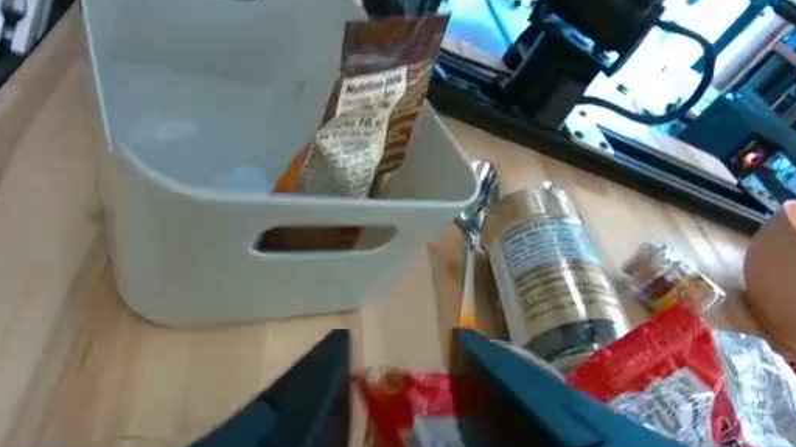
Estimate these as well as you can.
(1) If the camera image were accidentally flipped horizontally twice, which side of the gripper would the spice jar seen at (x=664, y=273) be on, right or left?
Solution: right
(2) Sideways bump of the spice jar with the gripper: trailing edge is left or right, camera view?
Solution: left
